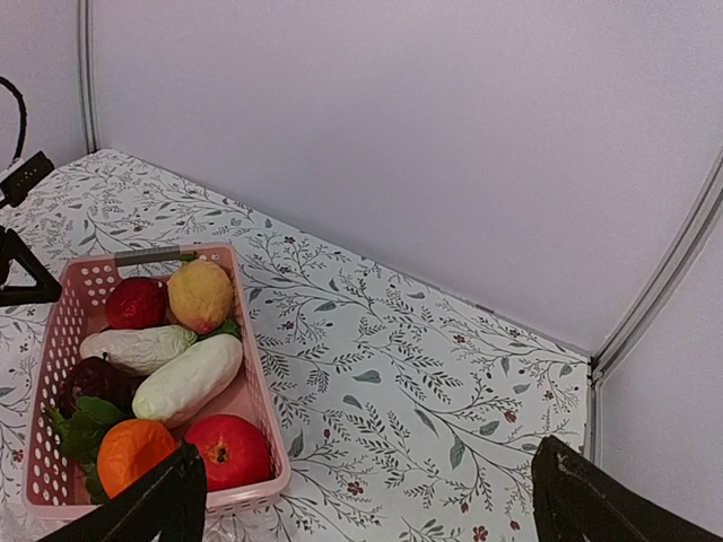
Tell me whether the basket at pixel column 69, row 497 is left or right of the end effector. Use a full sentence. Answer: The side of the gripper that the basket at pixel column 69, row 497 is on is the left.
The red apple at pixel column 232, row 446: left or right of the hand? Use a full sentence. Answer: The side of the gripper that the red apple at pixel column 232, row 446 is on is the left.
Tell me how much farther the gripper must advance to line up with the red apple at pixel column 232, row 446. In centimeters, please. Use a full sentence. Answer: In the pointing direction, the distance still to close between the jaws and the red apple at pixel column 232, row 446 is 11.5 centimeters.
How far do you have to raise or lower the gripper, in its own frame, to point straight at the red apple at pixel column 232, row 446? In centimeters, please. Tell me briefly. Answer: You'd move 14.5 centimeters down.
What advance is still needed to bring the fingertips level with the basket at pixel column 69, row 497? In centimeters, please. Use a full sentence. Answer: Only counting the approach direction, the basket at pixel column 69, row 497 is forward of the fingertip plane by 5.8 centimeters.
